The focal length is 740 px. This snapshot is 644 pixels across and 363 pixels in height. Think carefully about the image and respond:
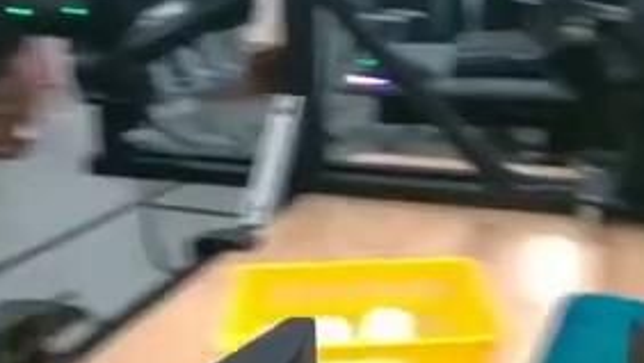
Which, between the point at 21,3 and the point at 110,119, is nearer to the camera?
the point at 21,3

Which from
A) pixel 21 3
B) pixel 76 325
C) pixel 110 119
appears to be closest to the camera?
pixel 76 325

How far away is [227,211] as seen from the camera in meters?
0.818

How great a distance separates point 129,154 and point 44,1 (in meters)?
0.347

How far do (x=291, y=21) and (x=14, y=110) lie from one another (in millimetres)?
300

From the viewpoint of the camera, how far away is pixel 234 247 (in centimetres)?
67.9

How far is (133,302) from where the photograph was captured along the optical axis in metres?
0.575

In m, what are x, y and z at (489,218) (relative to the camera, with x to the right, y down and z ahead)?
(0.170, 0.037, 0.732)

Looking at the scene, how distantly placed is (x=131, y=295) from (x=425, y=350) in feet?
0.926

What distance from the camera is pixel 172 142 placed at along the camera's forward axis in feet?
3.078

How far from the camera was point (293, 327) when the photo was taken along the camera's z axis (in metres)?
0.101

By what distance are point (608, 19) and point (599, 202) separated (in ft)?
0.628

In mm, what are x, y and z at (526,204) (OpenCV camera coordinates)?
(212, 24, 748)

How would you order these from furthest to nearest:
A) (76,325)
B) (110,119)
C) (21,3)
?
(110,119)
(21,3)
(76,325)

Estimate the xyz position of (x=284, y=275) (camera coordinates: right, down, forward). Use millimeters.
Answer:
(-23, 61, 485)

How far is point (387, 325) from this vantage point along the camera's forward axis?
1.513ft

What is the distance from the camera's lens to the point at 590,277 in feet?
1.919

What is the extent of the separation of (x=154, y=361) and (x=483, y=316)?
0.215 metres

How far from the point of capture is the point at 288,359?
0.290 feet

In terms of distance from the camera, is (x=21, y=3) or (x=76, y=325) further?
(x=21, y=3)

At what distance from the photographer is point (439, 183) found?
31.29 inches

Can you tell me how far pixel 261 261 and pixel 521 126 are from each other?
0.582 meters
